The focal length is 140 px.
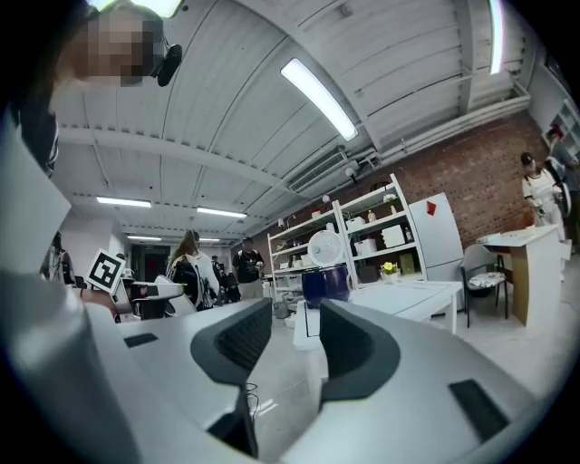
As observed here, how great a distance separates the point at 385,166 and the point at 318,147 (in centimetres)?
131.0

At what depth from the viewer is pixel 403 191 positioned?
1913mm

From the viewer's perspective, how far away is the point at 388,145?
199.3 cm

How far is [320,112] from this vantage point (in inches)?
55.93

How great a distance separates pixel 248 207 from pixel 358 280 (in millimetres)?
3170

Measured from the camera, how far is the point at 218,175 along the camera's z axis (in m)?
2.206

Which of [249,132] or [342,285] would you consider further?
[249,132]

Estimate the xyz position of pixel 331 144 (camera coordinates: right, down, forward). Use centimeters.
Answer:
(54.5, -132.5, 181.5)

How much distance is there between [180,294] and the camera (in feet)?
0.685

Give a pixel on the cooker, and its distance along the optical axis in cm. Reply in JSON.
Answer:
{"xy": [325, 283], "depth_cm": 65.0}

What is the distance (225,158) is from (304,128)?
1290 millimetres

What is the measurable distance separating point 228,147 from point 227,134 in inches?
8.82

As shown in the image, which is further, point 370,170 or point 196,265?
point 370,170

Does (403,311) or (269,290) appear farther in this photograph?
(269,290)

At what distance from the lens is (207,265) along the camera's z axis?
1067 millimetres

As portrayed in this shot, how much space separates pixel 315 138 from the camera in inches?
72.34

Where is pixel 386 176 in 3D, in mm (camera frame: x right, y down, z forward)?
(1669, -1028, 2120)

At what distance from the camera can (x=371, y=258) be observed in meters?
2.235
